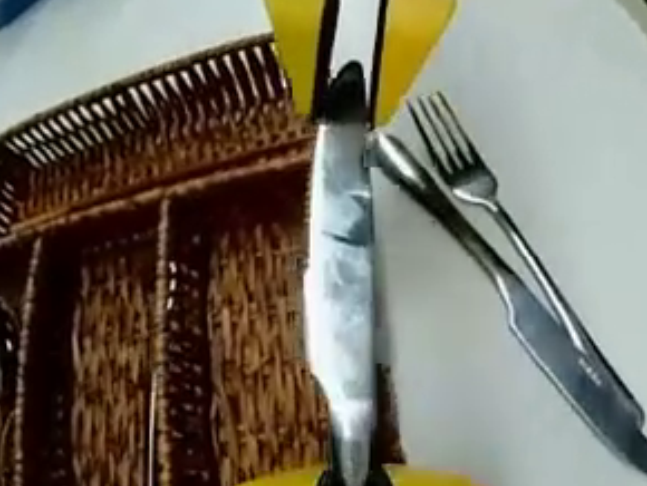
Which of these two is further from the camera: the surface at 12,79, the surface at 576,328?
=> the surface at 12,79
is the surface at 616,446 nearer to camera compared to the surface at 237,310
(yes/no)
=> yes
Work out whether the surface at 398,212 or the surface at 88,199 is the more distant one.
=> the surface at 88,199
